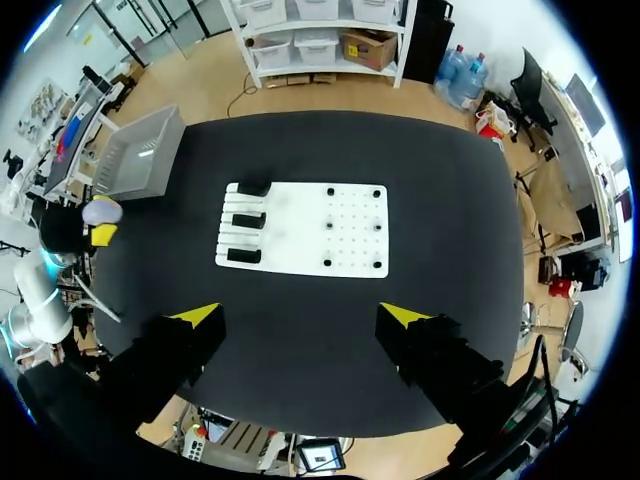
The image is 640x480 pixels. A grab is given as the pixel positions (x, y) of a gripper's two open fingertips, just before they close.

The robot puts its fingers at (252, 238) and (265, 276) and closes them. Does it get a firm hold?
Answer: Yes

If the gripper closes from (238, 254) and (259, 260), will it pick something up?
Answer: No

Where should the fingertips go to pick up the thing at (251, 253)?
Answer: [[248, 269], [250, 245]]

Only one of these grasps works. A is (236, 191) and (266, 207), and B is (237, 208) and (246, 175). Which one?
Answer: B

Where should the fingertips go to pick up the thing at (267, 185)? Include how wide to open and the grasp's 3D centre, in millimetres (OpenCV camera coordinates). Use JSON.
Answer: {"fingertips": [[252, 207], [258, 176]], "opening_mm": 61, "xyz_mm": [-94, -74, 368]}

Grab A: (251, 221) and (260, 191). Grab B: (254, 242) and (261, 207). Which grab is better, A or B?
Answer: B

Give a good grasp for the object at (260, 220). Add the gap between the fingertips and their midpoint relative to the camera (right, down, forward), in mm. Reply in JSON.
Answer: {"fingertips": [[252, 235], [254, 213]], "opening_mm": 40, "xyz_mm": [-94, -16, 359]}

